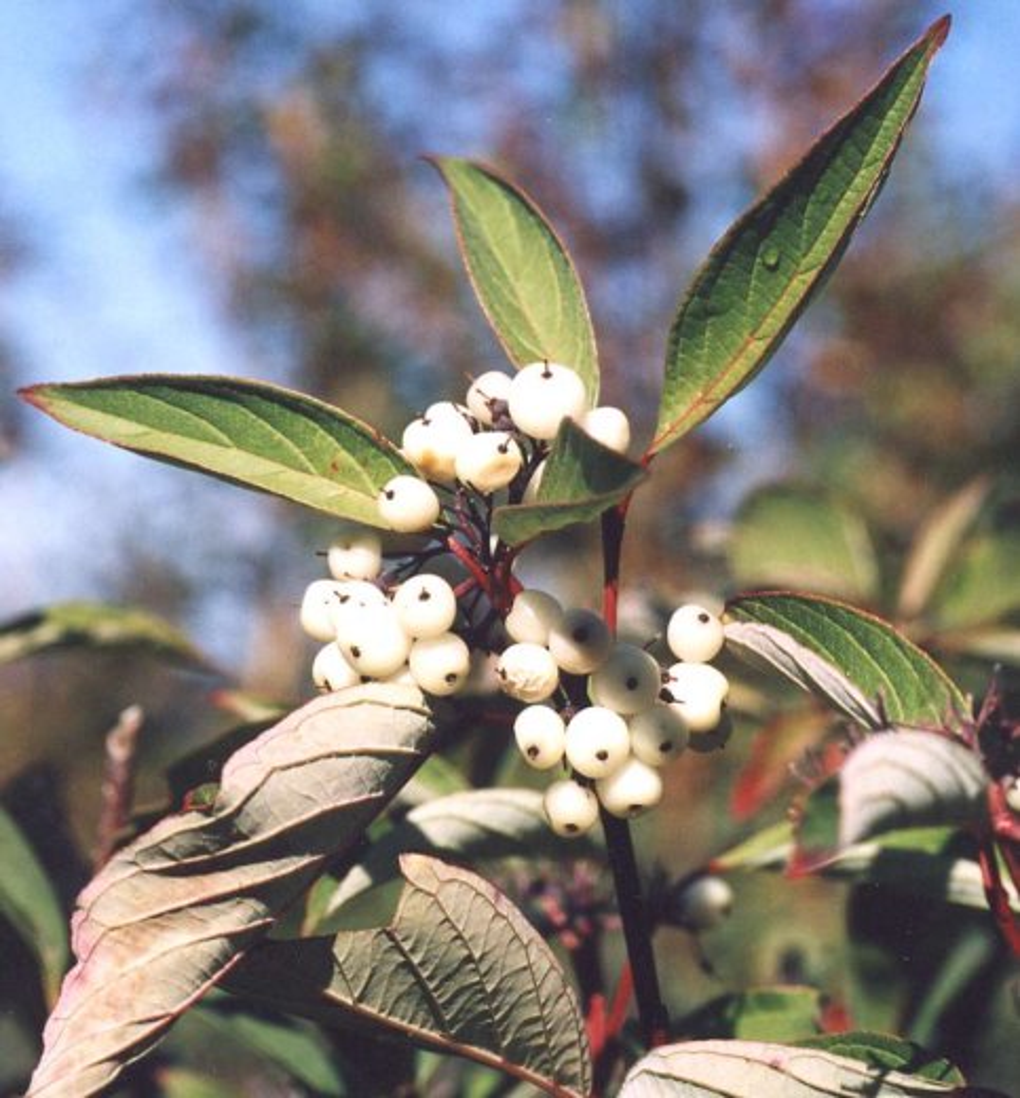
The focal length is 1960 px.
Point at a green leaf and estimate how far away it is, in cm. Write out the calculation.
Position in the image: (784, 250)
Edges: (653, 452), (945, 22)
Span in pixels = √((945 − 653)² + (452 − 22)²) = 520 px
Physical span ≈ 5.0 cm
Depth = focal length × physical span ÷ span in pixels = 1960 × 5.0 ÷ 520 = 18.8 cm
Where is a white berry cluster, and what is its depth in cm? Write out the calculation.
Position in the image: (493, 440)
Edges: (379, 497), (586, 393)
Span in pixels = √((586 − 379)² + (497 − 393)²) = 232 px
Physical span ≈ 2.3 cm
Depth = focal length × physical span ÷ span in pixels = 1960 × 2.3 ÷ 232 = 19.4 cm
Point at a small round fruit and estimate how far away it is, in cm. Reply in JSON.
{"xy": [545, 398], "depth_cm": 19.4}
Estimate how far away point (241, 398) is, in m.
0.20
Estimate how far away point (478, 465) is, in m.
0.19
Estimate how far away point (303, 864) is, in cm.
18.4
